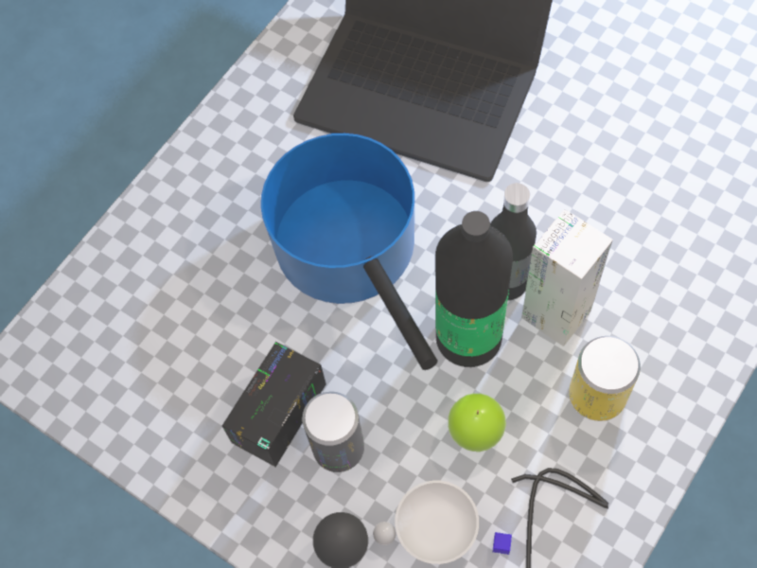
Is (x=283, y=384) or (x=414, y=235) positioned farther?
(x=414, y=235)

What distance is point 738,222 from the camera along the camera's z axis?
1504 mm

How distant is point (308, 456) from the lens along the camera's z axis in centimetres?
139.1

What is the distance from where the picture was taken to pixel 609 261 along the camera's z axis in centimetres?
148.8

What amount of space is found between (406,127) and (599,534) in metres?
0.628

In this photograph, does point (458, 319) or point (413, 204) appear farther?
point (413, 204)

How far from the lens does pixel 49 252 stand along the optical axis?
2.227m

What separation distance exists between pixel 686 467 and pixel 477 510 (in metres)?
0.265

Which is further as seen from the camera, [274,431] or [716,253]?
[716,253]

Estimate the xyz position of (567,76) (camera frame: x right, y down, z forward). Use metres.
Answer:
(0.279, -0.306, 1.622)

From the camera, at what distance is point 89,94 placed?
2.392m

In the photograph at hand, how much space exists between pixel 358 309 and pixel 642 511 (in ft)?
1.468

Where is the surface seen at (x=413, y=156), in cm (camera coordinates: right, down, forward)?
(5.0, -18.1, 156.4)

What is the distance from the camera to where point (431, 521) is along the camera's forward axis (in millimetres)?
1344

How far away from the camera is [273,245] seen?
4.679 feet

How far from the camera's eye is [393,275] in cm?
146.5

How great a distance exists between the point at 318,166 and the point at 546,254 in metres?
0.392
